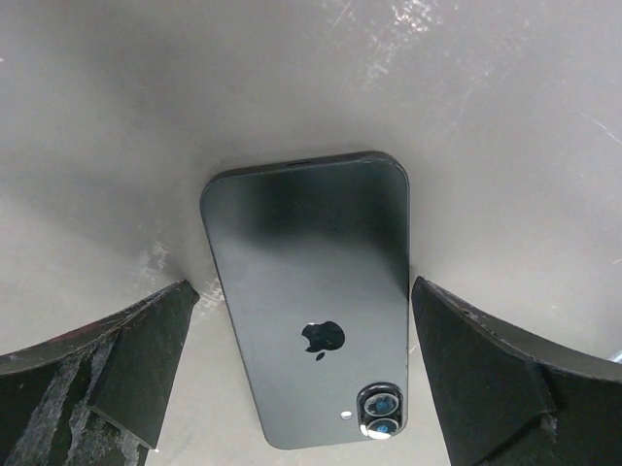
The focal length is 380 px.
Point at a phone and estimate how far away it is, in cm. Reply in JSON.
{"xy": [307, 235], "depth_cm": 13.5}
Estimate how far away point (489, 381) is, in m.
0.09
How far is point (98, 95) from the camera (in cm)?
11.5
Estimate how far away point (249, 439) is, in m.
0.20
